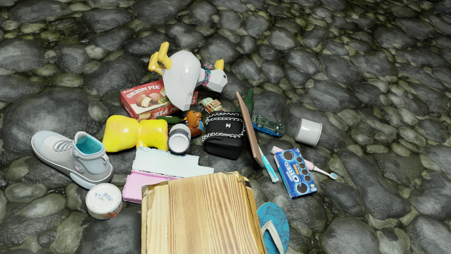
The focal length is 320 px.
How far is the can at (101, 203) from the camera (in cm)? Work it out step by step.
Endpoints: (85, 201), (122, 201)
Actual size ≈ 9.4 cm
Size in pixels = 122 - 85 = 37 px
Depth = focal length · actual size / size in pixels = 320 · 9.4 / 37 = 81.3 cm
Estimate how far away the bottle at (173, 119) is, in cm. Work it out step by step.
Endpoints: (156, 118), (186, 120)
Actual size ≈ 9.7 cm
Size in pixels = √((186 - 156)² + (120 - 118)²) = 30 px
Depth = focal length · actual size / size in pixels = 320 · 9.7 / 30 = 103.5 cm
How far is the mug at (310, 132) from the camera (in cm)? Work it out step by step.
Endpoints: (312, 121), (305, 144)
Actual size ≈ 8.3 cm
Size in pixels = √((312 - 305)² + (144 - 121)²) = 24 px
Depth = focal length · actual size / size in pixels = 320 · 8.3 / 24 = 110.7 cm
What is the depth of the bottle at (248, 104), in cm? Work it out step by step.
Endpoints: (251, 88), (239, 112)
Actual size ≈ 9.5 cm
Size in pixels = √((251 - 239)² + (112 - 88)²) = 27 px
Depth = focal length · actual size / size in pixels = 320 · 9.5 / 27 = 112.6 cm
